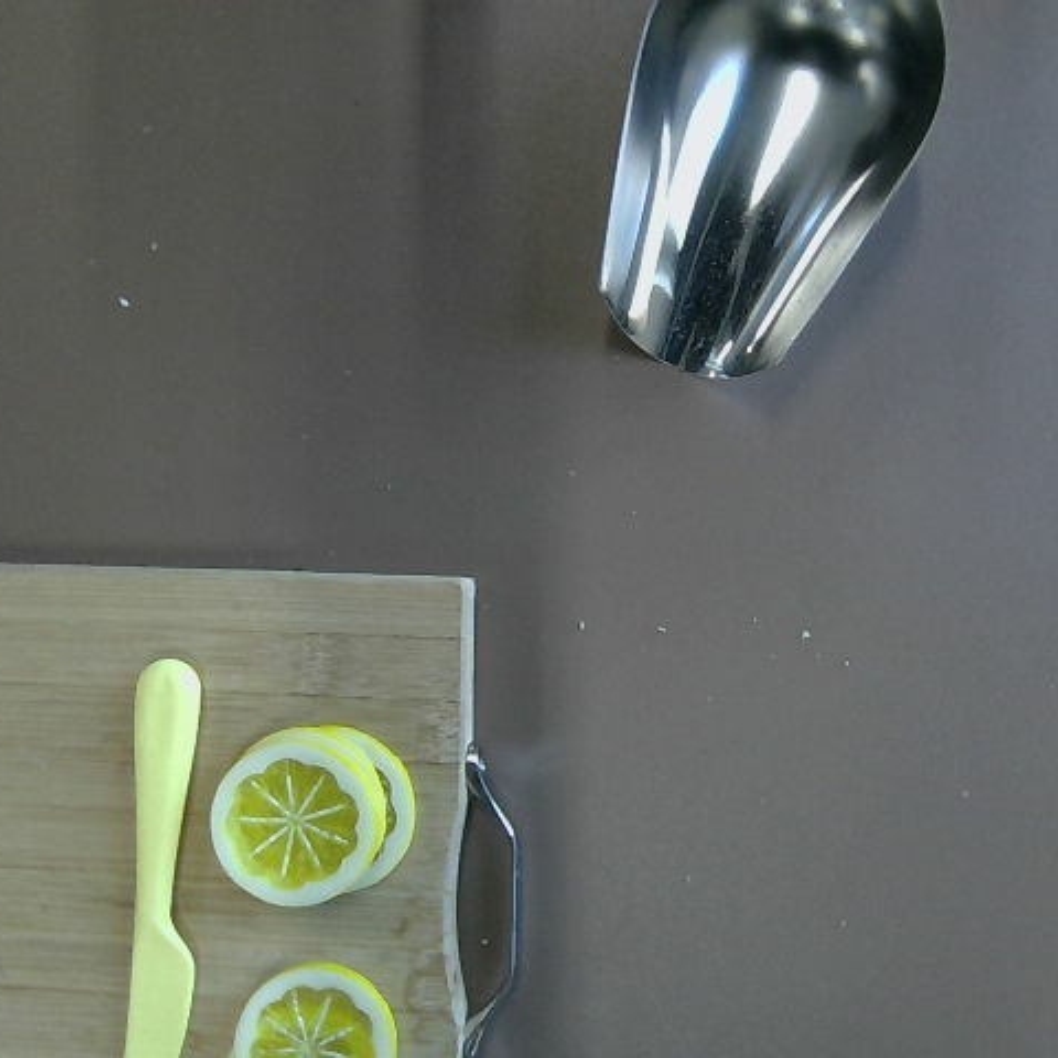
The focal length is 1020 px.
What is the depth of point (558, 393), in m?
0.369
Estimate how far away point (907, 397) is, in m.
0.363
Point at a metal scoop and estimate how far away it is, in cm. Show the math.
Location: (770, 177)
Opposite edges: (618, 151), (892, 201)
Size in the image = sqrt((892 - 618)^2 + (201 - 151)^2) = 279 px
Actual size: about 9.0 cm
Distance from the camera = focal length * actual size / size in the image = 1020 * 9.0 / 279 = 32.9 cm
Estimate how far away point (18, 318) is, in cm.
37.8
